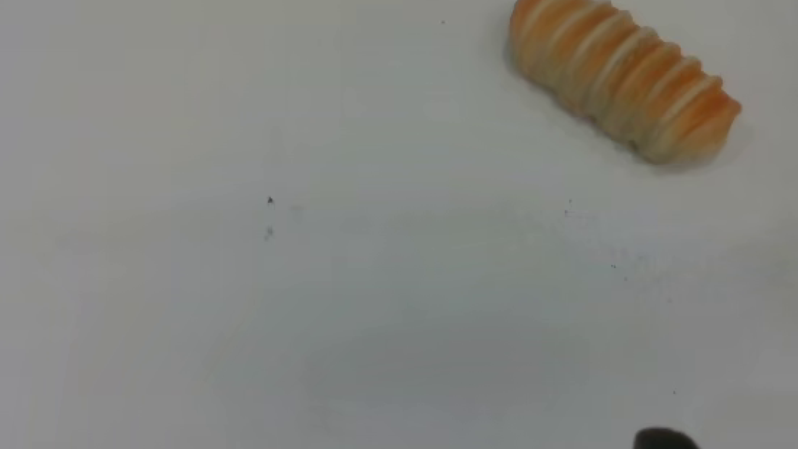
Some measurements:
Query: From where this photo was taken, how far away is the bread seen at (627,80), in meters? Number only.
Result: 0.494
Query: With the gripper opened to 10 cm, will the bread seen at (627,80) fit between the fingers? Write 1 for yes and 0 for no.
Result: 1
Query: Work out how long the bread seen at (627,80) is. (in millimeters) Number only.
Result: 146
